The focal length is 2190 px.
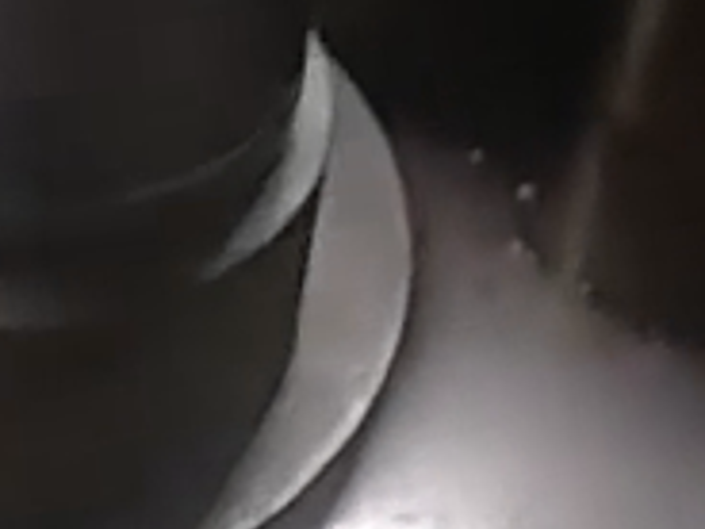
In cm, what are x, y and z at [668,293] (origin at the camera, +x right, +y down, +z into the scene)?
(7.9, 0.7, 56.1)

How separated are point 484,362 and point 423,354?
15mm

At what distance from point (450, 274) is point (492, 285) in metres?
0.011

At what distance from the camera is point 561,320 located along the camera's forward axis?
566 mm

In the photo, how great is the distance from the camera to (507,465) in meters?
0.531

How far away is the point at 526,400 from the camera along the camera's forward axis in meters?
0.545

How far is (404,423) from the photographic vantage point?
538mm

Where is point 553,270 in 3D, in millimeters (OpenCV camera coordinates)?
(53, 1, 587)

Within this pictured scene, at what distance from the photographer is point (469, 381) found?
1.795 feet

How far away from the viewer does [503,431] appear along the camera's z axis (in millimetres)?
536

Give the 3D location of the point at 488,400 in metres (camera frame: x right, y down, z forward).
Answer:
(0.033, 0.033, 0.543)

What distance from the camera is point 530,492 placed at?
0.526 meters

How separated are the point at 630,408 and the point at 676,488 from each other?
2.5 centimetres

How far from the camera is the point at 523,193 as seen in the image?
60.9 cm

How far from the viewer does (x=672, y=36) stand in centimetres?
52.4
